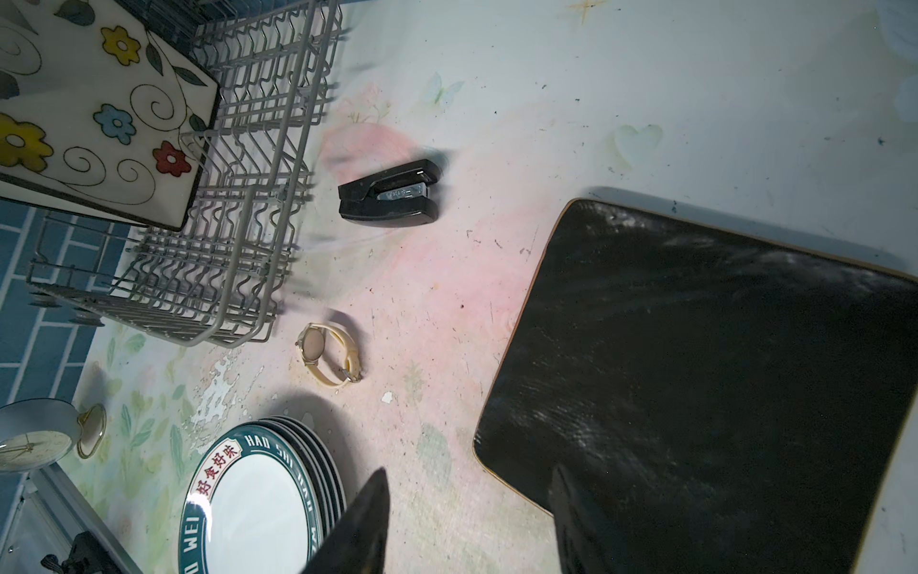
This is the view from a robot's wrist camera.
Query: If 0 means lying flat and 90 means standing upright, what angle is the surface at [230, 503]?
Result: 12 degrees
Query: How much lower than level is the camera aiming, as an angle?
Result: 65 degrees
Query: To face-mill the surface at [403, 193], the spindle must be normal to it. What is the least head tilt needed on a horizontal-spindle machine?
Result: 78 degrees
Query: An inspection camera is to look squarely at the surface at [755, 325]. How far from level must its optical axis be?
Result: 86 degrees
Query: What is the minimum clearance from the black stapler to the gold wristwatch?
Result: 3.8 inches
